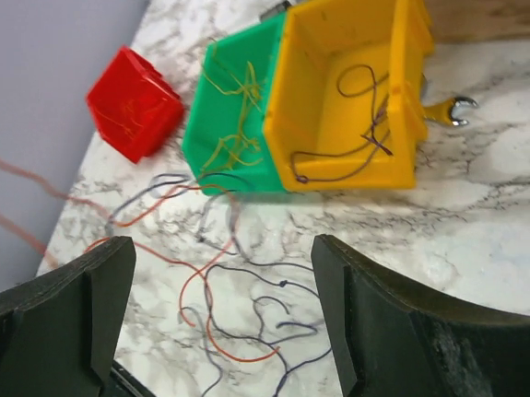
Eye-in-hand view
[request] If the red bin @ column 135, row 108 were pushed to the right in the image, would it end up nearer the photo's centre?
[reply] yes
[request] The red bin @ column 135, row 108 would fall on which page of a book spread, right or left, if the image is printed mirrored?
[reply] right
